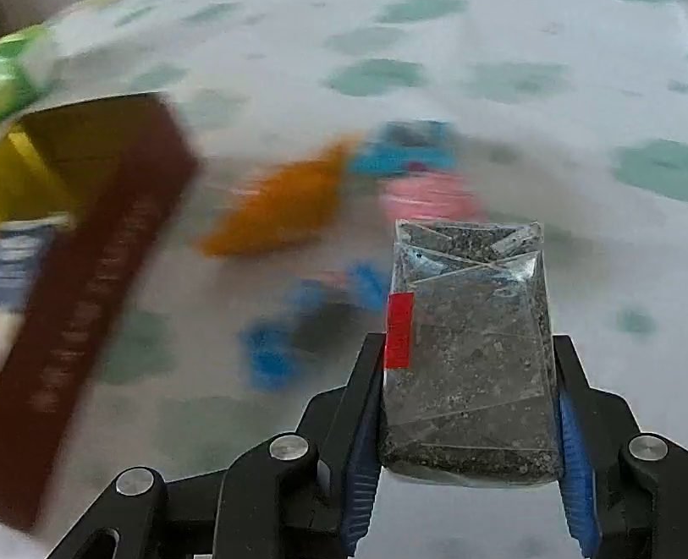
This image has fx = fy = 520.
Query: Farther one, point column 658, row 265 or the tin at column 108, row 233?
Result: tin at column 108, row 233
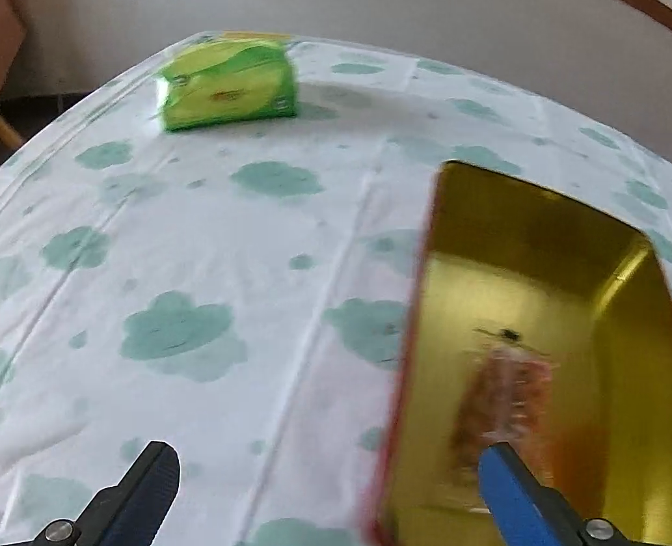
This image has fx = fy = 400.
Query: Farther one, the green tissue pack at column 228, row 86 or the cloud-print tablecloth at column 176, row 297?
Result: green tissue pack
